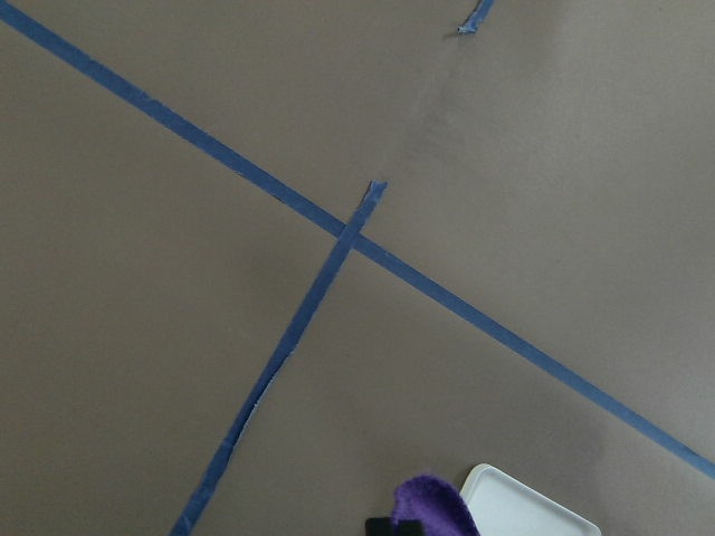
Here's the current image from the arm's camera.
[request] Compute the depth of the spot at (x=684, y=225) in camera coordinates. Answer in inches. A rough figure will do. Number only.
[reply] 15
[request] The spot at (x=324, y=384) and the spot at (x=381, y=22): distance, in inches? A rough figure will do. Number only.
[reply] 9
[request] Report the point-to-point distance between the spot at (x=124, y=270) and the spot at (x=684, y=225). Answer in inches. A rough figure will do. Number only.
[reply] 15
[request] I want to know how far the spot at (x=324, y=384) is from the camera. Answer in inches. A rough figure will do. Number only.
[reply] 12
